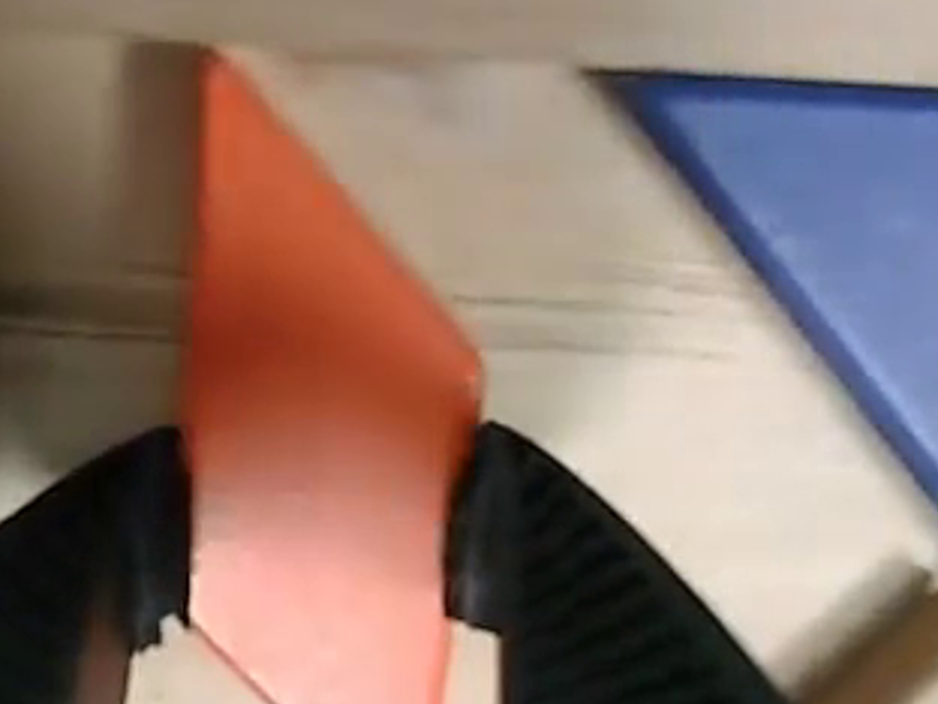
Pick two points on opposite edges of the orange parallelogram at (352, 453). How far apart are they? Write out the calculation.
Physical size ≈ 2.6 cm
Edges: (186, 442), (461, 461)
Size in the image = sqrt((461 - 186)^2 + (461 - 442)^2) = 276 px
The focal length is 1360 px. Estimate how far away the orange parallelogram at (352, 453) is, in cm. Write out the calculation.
Depth = focal length * physical size / size in the image = 1360 * 2.6 / 276 = 12.8 cm
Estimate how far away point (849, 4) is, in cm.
12.0
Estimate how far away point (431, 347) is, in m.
0.127
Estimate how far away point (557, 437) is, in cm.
13.6
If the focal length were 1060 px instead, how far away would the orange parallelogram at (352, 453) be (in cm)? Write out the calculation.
Depth = focal length * physical size / size in the image = 1060 * 2.6 / 276 = 10.0 cm
